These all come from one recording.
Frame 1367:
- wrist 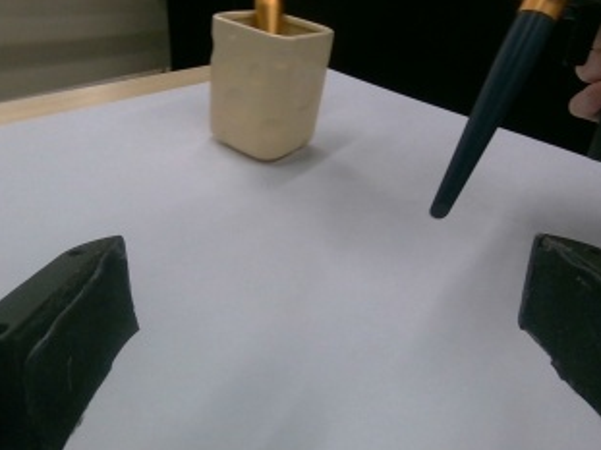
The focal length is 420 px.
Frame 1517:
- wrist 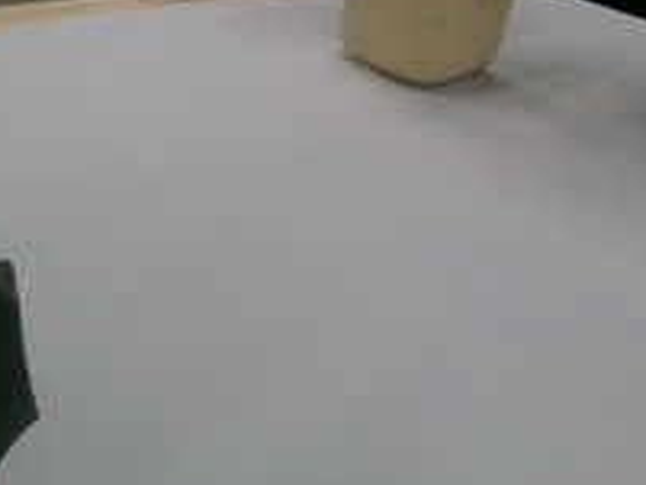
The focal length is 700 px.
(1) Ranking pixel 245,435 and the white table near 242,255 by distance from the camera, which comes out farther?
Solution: the white table near 242,255
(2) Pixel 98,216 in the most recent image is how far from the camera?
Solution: 26.4 cm
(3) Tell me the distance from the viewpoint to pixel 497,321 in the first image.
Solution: 26.2 cm
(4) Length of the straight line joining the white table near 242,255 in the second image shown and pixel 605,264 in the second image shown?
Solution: 14.6 cm
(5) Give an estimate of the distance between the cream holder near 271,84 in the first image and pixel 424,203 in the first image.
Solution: 16.2 cm
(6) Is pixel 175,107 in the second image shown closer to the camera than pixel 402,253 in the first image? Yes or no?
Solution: no
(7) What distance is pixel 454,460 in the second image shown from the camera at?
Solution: 19.3 cm
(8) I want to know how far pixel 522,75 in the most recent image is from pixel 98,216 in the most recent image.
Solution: 30.6 cm
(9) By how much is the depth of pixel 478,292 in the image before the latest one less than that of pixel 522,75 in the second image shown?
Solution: 17.8 cm
